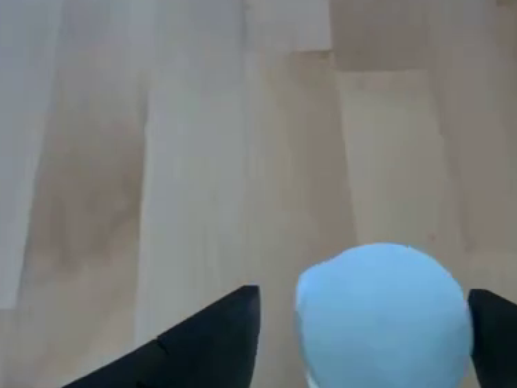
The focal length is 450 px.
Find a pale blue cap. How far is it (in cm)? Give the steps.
Pixel: (382, 335)
Opposite edges: (303, 357), (471, 322)
Apparent size = √((471 − 303)² + (357 − 322)²) = 172 px
Actual size ≈ 3.9 cm
Distance from the camera = focal length × actual size ÷ apparent size = 450 × 3.9 ÷ 172 = 10.2 cm
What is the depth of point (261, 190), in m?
0.201
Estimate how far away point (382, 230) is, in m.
0.196
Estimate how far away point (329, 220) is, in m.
0.197
